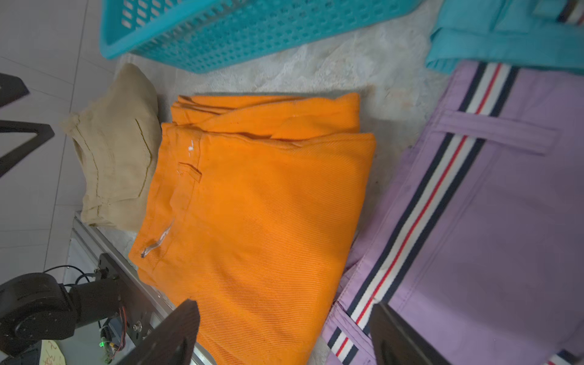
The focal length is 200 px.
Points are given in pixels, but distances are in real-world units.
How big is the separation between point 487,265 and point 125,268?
0.513m

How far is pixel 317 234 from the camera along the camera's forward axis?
0.555 feet

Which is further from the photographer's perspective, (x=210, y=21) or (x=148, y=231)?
(x=148, y=231)

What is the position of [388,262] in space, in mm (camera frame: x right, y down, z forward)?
(80, 54, 160)

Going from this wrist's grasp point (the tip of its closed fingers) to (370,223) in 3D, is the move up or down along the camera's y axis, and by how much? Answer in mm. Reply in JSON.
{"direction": "up", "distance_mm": 22}

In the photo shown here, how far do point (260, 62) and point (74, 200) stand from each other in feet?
2.036

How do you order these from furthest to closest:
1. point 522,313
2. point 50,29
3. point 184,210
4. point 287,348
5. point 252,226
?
point 50,29, point 184,210, point 252,226, point 287,348, point 522,313

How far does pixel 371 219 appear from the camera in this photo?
177 mm

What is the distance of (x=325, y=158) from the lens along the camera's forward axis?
0.567ft

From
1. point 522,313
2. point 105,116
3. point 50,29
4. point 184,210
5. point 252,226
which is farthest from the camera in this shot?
point 50,29

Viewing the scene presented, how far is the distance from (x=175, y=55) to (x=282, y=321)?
11.32 inches

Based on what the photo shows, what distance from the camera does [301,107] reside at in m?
0.190

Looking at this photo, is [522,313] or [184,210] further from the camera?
[184,210]

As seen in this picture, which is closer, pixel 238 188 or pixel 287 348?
pixel 287 348

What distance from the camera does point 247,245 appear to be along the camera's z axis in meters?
0.206

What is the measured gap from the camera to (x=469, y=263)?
13.5 cm

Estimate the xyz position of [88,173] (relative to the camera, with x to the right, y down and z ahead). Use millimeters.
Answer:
(-419, -28, 432)

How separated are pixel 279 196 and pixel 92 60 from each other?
631 millimetres

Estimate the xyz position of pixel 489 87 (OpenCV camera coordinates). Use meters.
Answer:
(0.129, -0.059, 0.129)

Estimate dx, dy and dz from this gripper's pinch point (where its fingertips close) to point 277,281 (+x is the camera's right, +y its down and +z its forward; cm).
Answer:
(-0.8, 2.8, 8.8)

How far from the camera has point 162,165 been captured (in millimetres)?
309

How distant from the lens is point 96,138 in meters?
0.385

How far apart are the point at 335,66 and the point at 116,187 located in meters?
0.403

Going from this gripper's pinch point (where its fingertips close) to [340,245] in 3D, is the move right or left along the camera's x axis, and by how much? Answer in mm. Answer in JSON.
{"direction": "right", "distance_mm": 42}

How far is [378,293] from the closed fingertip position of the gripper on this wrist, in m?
0.099

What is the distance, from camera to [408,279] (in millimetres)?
150

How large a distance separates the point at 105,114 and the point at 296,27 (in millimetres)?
364
